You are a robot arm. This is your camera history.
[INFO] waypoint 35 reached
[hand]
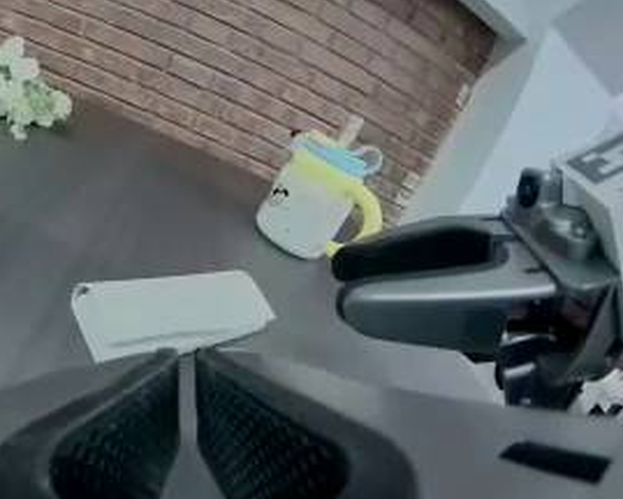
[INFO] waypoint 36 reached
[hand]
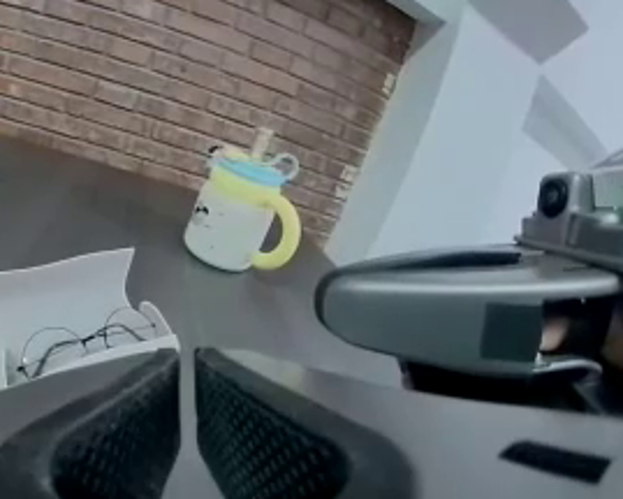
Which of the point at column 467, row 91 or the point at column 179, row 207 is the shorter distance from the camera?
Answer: The point at column 179, row 207
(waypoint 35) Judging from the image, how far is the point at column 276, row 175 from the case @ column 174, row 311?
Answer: 78.4 cm
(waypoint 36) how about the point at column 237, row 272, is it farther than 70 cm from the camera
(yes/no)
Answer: No
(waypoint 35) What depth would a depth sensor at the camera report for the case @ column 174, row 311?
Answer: 23.6 cm
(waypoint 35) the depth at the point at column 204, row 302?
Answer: 26.5 cm
